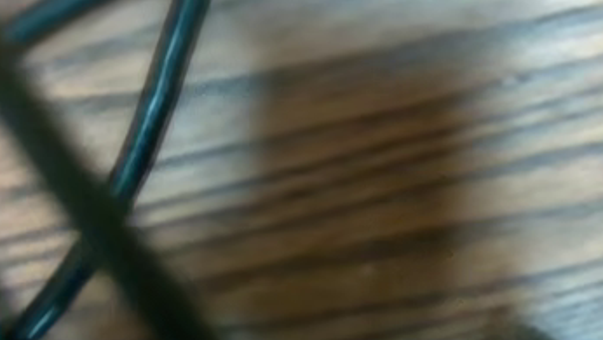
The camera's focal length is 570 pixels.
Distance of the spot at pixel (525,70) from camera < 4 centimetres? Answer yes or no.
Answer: No.
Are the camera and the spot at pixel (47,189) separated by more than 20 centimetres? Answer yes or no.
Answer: No.
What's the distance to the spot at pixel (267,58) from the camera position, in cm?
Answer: Approximately 8.9 centimetres.
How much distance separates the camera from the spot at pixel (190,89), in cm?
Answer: Its depth is about 9.2 centimetres.
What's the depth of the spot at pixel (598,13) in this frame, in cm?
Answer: The camera is 8.3 centimetres from the spot at pixel (598,13).
